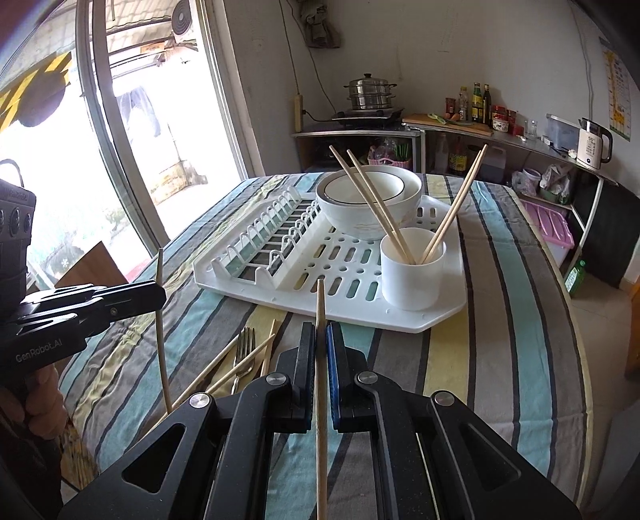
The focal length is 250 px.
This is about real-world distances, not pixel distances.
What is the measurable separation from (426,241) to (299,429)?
0.230 meters

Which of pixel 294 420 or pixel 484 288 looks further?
pixel 484 288

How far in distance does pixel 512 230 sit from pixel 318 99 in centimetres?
151.3

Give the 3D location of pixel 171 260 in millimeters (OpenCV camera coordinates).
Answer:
(-293, -16, 429)

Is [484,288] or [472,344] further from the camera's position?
[484,288]

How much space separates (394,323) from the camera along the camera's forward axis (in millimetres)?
231

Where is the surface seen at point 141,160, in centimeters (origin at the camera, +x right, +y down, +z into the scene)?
(-195.5, -119.1, 200.4)

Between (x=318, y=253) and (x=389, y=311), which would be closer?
(x=389, y=311)

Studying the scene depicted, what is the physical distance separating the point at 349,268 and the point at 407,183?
15.5 cm

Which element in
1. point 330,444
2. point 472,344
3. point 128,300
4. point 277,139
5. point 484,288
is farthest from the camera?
point 277,139

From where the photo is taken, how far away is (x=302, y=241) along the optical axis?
0.363m

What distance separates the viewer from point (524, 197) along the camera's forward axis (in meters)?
1.016

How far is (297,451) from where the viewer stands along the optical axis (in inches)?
6.46

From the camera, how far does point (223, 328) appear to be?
0.922 ft

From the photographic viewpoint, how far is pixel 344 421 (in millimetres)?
66

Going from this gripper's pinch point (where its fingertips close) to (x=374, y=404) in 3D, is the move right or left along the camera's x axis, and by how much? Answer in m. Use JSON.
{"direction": "right", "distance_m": 0.017}

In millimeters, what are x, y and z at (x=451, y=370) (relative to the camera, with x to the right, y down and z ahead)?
(126, 96, 194)

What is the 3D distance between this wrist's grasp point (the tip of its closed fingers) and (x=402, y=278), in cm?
12.2

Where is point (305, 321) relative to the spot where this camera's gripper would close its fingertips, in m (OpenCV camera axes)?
(-0.015, 0.022, 0.143)

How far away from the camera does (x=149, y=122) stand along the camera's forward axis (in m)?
1.777

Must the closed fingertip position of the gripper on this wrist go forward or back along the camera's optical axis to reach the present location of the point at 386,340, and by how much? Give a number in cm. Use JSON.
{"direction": "forward", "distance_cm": 10.5}

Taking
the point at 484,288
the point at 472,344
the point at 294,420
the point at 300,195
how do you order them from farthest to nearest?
the point at 300,195 > the point at 484,288 > the point at 472,344 > the point at 294,420

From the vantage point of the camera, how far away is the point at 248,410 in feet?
0.205

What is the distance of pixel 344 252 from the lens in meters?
0.345

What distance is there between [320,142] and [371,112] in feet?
1.397

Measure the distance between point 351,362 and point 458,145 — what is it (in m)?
1.510

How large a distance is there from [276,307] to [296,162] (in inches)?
52.43
